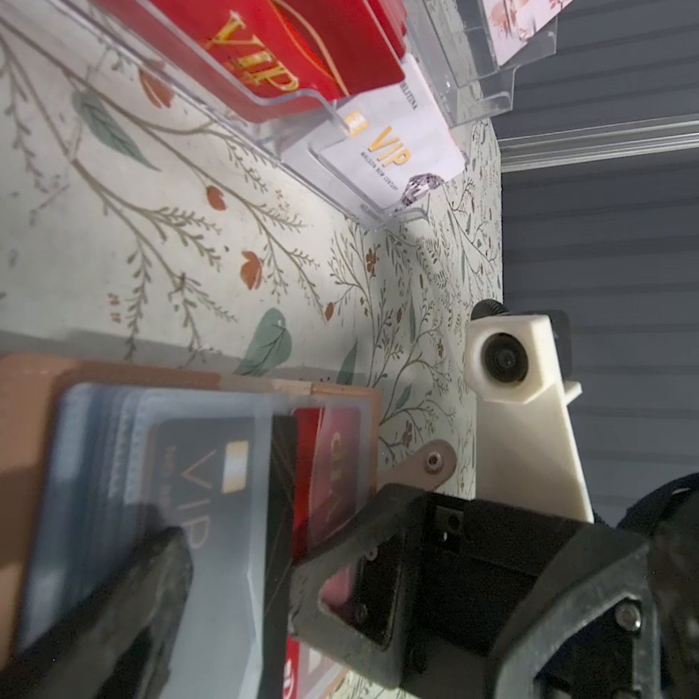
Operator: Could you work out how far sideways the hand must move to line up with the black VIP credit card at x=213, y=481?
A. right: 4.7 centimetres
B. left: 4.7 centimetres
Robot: B
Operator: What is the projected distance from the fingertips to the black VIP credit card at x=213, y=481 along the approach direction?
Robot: 1.8 centimetres.
